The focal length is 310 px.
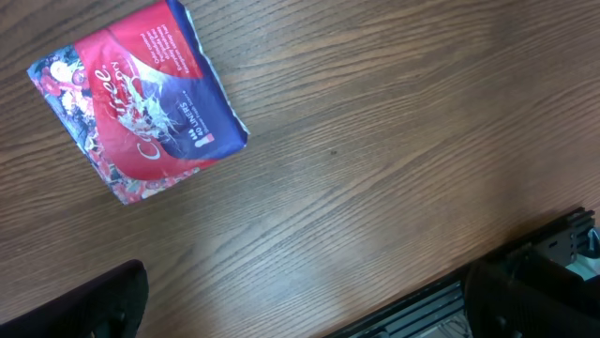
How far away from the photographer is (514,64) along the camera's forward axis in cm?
38.3

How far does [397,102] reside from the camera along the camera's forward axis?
1.168 feet

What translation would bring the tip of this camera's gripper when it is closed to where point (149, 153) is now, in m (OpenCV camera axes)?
(-0.122, -0.047, 0.152)

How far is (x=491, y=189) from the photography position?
0.427 meters

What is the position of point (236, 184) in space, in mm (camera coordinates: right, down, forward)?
(-70, 16, 332)

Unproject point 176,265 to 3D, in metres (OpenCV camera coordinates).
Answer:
(-0.139, 0.106, 0.338)

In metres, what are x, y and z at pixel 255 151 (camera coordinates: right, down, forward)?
(-0.049, -0.020, 0.328)

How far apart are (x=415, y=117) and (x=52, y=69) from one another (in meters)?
0.352

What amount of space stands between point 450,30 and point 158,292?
17.63 inches

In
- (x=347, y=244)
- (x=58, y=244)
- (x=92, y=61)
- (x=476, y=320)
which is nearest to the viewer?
(x=476, y=320)

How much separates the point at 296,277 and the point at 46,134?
0.989 ft

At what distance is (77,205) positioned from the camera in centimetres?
29.6

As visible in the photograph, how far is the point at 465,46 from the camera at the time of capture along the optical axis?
359 millimetres

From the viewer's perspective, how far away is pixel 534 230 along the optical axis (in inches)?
18.53

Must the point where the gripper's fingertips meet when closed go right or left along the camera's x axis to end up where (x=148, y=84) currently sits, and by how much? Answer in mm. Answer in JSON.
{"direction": "left", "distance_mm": 116}

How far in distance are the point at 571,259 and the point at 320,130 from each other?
0.473 metres

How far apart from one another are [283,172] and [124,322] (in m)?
0.262

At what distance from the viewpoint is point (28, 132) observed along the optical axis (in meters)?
0.270

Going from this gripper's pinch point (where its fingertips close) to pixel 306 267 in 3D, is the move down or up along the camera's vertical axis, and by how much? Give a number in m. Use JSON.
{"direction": "down", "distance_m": 0.088}

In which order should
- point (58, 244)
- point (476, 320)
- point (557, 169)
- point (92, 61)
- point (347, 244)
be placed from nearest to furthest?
point (476, 320) → point (92, 61) → point (58, 244) → point (347, 244) → point (557, 169)

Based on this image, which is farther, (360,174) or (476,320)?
(360,174)

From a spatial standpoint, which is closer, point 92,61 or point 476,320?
point 476,320

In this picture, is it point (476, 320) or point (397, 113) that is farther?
point (397, 113)

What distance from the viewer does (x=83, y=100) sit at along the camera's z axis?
8.92 inches

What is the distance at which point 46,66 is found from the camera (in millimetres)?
218

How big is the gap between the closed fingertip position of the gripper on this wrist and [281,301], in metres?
0.322

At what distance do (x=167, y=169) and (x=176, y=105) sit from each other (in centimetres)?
5.4
